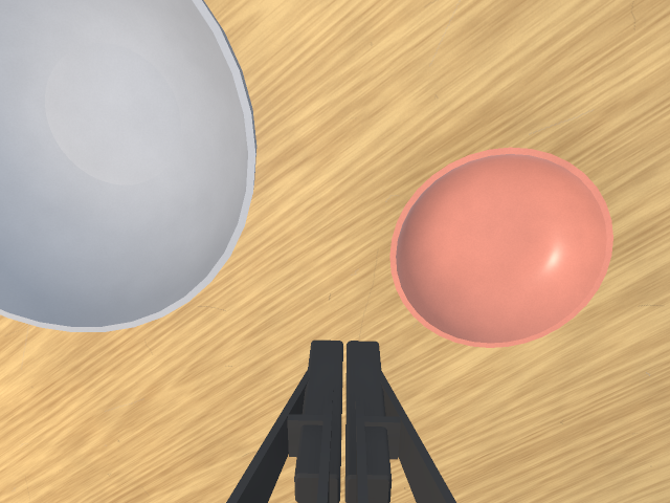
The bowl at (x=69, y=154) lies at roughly 268 millimetres from the camera.
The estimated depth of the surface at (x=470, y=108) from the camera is 248 millimetres.
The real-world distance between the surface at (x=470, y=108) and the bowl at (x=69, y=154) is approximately 212 millimetres.
